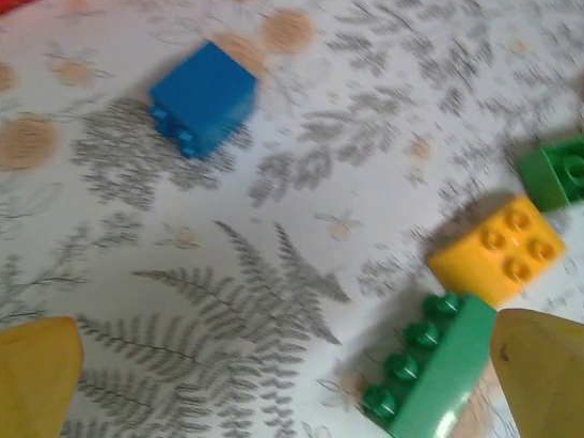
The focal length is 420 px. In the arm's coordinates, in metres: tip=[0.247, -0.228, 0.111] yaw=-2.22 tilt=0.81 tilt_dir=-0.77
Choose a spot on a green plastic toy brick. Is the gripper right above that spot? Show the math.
Green plastic toy brick: pixel (422, 395)
Where the gripper would land: (260, 335)
Gap right in the picture ~ 0.060 m
Gap up in the picture ~ -0.022 m
Picture right, in the arm's axes = (cos(yaw), sin(yaw)) = (cos(-2.22), sin(-2.22)) = (-0.605, -0.797)
Picture up, in the arm's axes = (-sin(yaw), cos(yaw)) = (0.797, -0.605)
Move = gap right * picture right + gap up * picture up = 0.060 * (-0.605, -0.797) + (-0.022) * (0.797, -0.605) = (-0.054, -0.035) m
New position = tip + move = (0.247, -0.228) + (-0.054, -0.035) = (0.193, -0.263) m
Length of the move = sqrt((-0.054)**2 + (-0.035)**2) = 0.064 m
Lined up (within 0.02 m)? 0.064 >= 0.02, so no
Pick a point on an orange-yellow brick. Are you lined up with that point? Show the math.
Orange-yellow brick: pixel (507, 251)
Where the gripper would land: (260, 335)
Gap right in the picture ~ 0.112 m
Gap up in the picture ~ 0.033 m
Picture right, in the arm's axes = (cos(yaw), sin(yaw)) = (cos(-2.22), sin(-2.22)) = (-0.605, -0.797)
Picture up, in the arm's axes = (-sin(yaw), cos(yaw)) = (0.797, -0.605)
Move = gap right * picture right + gap up * picture up = 0.112 * (-0.605, -0.797) + 0.033 * (0.797, -0.605) = (-0.041, -0.109) m
New position = tip + move = (0.247, -0.228) + (-0.041, -0.109) = (0.206, -0.337) m
Length of the move = sqrt((-0.041)**2 + (-0.109)**2) = 0.116 m
Lined up (within 0.02 m)? 0.116 >= 0.02, so no
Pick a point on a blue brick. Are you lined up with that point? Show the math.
Blue brick: pixel (204, 100)
Where the gripper would land: (260, 335)
Gap right in the picture ~ -0.026 m
Gap up in the picture ~ 0.096 m
Picture right, in the arm's axes = (cos(yaw), sin(yaw)) = (cos(-2.22), sin(-2.22)) = (-0.605, -0.797)
Picture up, in the arm's axes = (-sin(yaw), cos(yaw)) = (0.797, -0.605)
Move = gap right * picture right + gap up * picture up = -0.026 * (-0.605, -0.797) + 0.096 * (0.797, -0.605) = (0.092, -0.037) m
New position = tip + move = (0.247, -0.228) + (0.092, -0.037) = (0.339, -0.265) m
Length of the move = sqrt(0.092**2 + (-0.037)**2) = 0.099 m
Lined up (within 0.02 m)? 0.099 >= 0.02, so no
